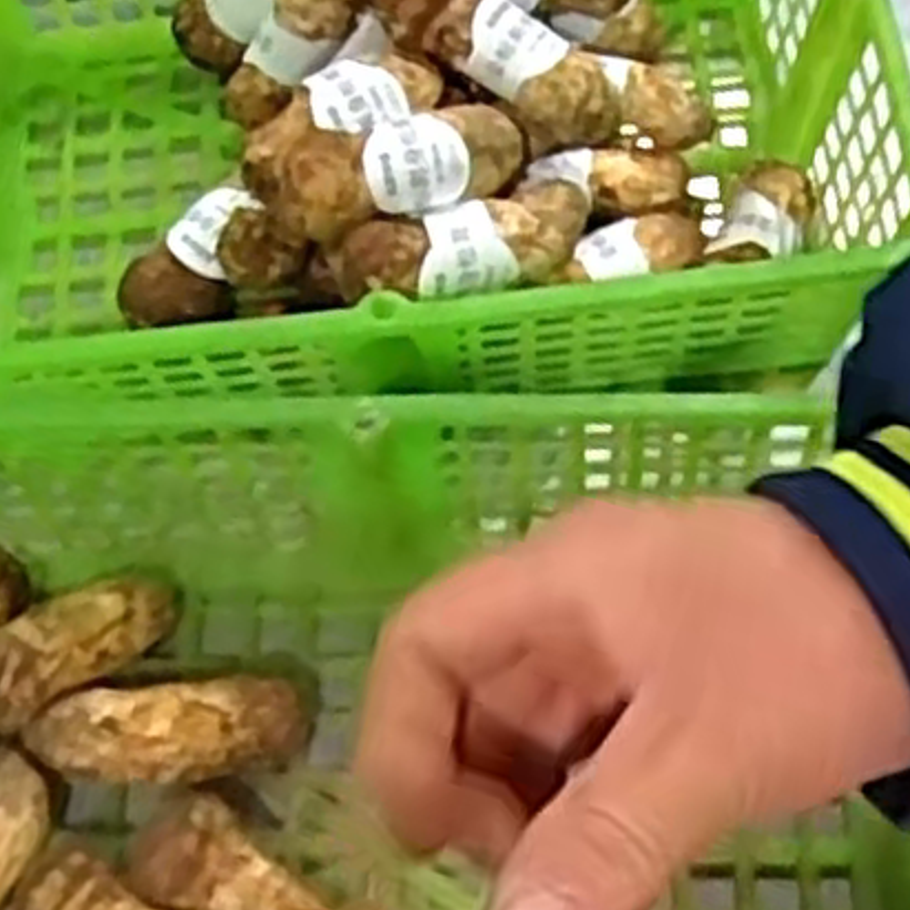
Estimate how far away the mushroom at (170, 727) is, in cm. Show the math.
Opposite edges: (24, 746), (314, 711)
Physical size ≈ 9.2 cm
Size in the image = √((314 − 24)² + (746 − 711)²) = 292 px
Focal length ≈ 1520 px
Distance from the camera = focal length × physical size / size in the image = 1520 × 9.2 / 292 = 47.9 cm
